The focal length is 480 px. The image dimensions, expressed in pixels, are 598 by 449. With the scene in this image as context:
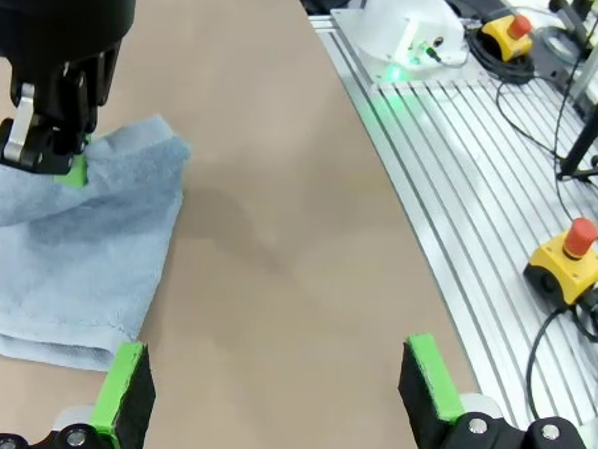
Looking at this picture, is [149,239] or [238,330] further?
[149,239]

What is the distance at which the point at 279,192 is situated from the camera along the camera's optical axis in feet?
1.42

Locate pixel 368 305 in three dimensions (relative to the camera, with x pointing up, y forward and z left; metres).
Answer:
(-0.064, 0.375, -0.056)

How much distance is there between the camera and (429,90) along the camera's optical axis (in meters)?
0.78

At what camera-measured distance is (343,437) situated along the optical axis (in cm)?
31.1

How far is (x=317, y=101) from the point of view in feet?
1.69

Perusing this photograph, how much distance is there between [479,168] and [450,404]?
63.3cm

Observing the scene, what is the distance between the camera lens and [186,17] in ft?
1.96

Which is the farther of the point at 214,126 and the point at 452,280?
the point at 452,280

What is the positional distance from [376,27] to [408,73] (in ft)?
0.31

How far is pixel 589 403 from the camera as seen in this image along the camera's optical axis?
473 millimetres

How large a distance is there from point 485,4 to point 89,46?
2.85 metres

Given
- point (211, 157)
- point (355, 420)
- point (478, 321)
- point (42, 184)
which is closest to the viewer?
point (42, 184)

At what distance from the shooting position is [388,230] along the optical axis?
0.42 metres

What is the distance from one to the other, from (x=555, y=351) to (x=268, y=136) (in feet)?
1.39

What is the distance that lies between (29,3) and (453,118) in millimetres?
689

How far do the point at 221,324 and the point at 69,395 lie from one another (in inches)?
4.99

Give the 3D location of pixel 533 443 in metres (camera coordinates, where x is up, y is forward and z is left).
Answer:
(-0.048, 0.089, -0.052)

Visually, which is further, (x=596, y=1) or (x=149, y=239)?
(x=596, y=1)

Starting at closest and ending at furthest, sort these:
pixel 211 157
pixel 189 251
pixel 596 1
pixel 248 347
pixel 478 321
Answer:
1. pixel 248 347
2. pixel 189 251
3. pixel 211 157
4. pixel 478 321
5. pixel 596 1

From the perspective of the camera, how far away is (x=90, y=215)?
391 millimetres

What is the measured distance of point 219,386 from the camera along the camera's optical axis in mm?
324

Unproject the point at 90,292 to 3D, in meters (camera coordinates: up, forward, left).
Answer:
(-0.054, 0.353, 0.165)
